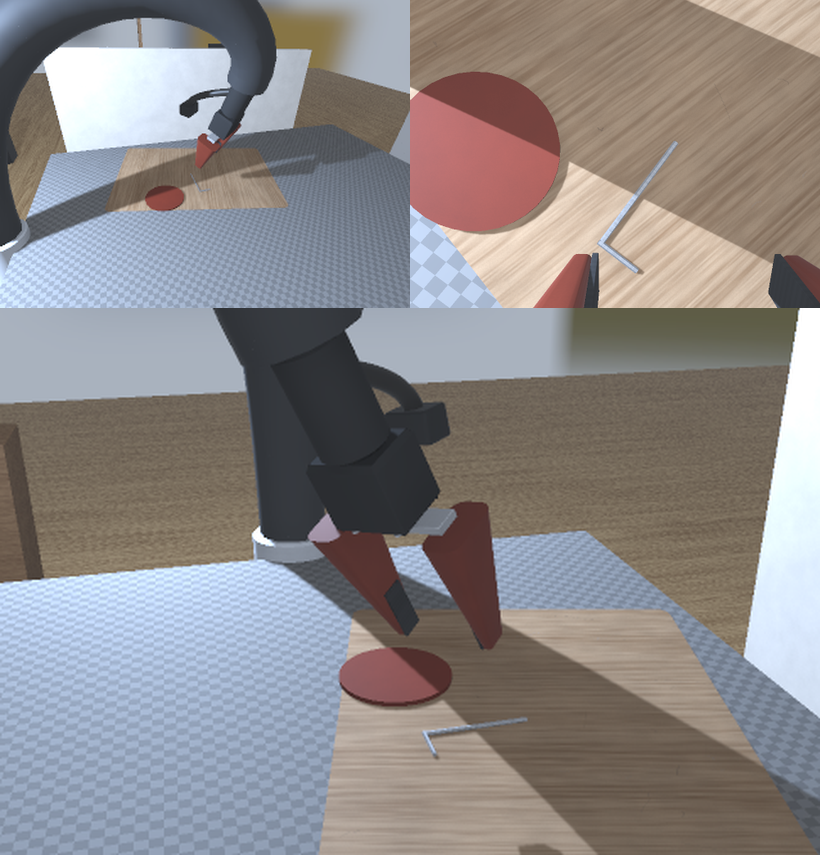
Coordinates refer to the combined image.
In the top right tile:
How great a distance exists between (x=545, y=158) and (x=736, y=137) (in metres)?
0.13

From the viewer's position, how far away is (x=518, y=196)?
199 mm

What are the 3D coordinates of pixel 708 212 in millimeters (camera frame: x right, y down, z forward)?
(61, 38, 217)

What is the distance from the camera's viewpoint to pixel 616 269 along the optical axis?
20.4 centimetres

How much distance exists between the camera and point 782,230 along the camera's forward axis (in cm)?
22.3

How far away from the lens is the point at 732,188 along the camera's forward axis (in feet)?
0.73

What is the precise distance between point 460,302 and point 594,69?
15.9 centimetres

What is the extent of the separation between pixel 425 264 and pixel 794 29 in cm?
28.6

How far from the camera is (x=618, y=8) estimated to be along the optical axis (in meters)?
0.23

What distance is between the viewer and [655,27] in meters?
0.23

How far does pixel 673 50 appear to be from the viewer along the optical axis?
231mm

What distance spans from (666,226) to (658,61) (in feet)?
0.35

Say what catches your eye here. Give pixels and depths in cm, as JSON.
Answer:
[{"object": "coaster", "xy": [474, 151], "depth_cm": 19.9}, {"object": "hex key", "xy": [628, 208], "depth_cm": 20.8}]

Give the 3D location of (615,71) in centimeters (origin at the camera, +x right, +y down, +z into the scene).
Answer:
(0.1, -5.3, 22.3)

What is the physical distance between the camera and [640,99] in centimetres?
22.2
